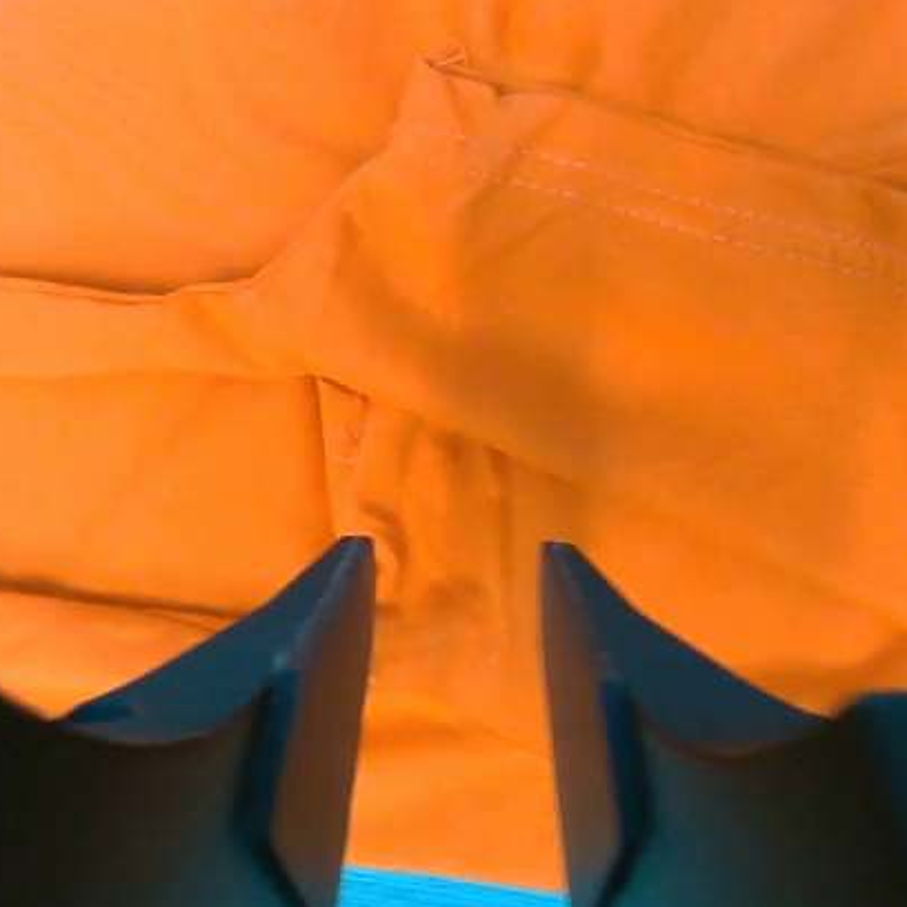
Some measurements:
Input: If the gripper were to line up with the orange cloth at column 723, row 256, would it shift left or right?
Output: right
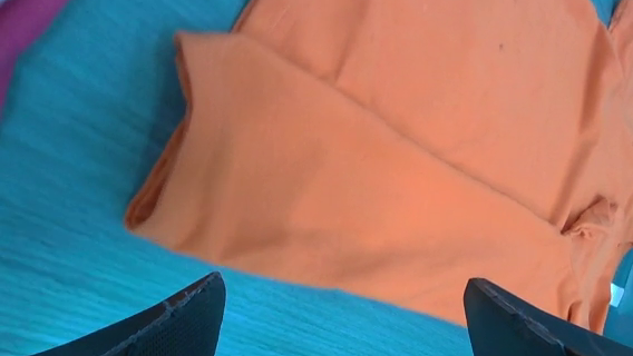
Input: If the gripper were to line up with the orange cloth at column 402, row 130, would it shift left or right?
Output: right
